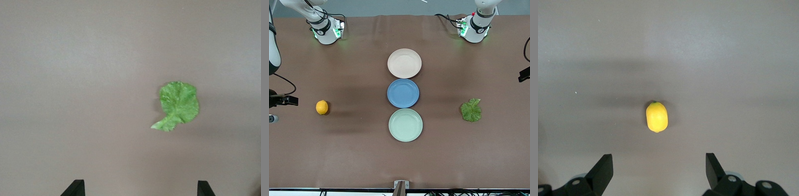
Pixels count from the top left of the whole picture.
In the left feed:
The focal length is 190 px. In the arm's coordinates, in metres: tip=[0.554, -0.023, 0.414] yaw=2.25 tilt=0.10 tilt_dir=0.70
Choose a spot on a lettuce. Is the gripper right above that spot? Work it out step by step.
Lettuce: pixel (179, 105)
Going straight down, the gripper lands at: (149, 113)
Offset right in the image ≈ 0.089 m
Offset up in the image ≈ 0.024 m
Image right, in the arm's axes = (cos(yaw), sin(yaw)) = (cos(2.25), sin(2.25)) = (-0.628, 0.778)
Image up, in the arm's axes = (-sin(yaw), cos(yaw)) = (-0.778, -0.628)
Move = offset right * image right + offset up * image up = 0.089 * (-0.628, 0.778) + 0.024 * (-0.778, -0.628) = (-0.075, 0.054) m
Goal = tip + move = (0.554, -0.023) + (-0.075, 0.054) = (0.479, 0.031) m
Length of the move = sqrt((-0.075)^2 + 0.054^2) = 0.092 m
Lined up (within 0.02 m)? 0.092 >= 0.02, so no
